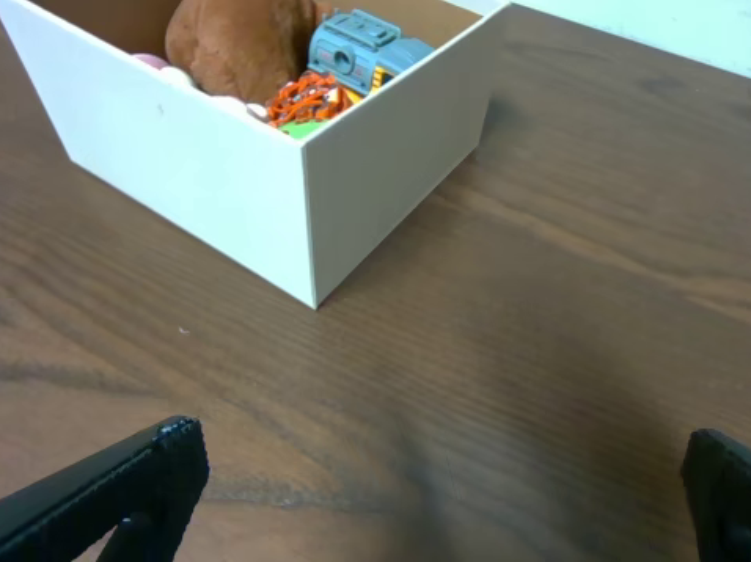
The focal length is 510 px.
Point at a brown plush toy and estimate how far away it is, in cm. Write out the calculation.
Pixel: (236, 36)
Endpoints: (167, 50), (307, 50)
Span in the image = 307 − 167 = 140 px
Physical span ≈ 8.2 cm
Distance from the camera = focal length × physical span ÷ span in the image = 510 × 8.2 ÷ 140 = 29.9 cm
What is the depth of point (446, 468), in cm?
21.9
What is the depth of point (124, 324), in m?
0.241
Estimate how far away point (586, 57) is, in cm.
49.8
